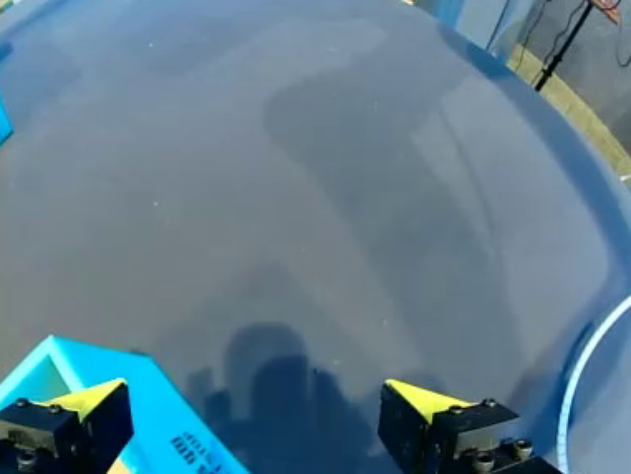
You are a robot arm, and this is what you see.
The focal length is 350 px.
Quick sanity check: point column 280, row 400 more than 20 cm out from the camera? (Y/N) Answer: Y
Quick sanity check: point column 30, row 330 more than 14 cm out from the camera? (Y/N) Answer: Y
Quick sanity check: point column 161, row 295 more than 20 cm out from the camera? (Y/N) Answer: Y
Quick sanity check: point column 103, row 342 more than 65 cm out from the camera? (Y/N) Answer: N
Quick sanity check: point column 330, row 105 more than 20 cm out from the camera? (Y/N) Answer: Y
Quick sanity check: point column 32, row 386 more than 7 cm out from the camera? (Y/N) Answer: Y
